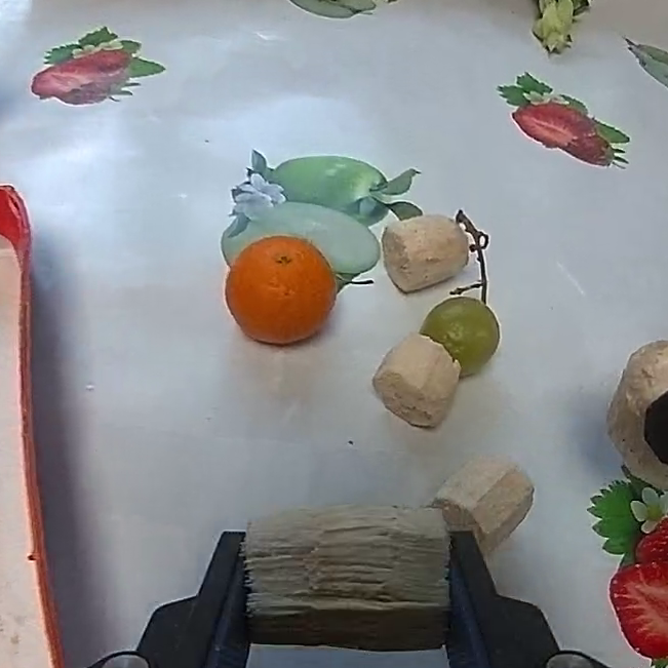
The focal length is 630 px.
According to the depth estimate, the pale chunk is 11.0 centimetres from the camera.
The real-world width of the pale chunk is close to 3.6 centimetres.
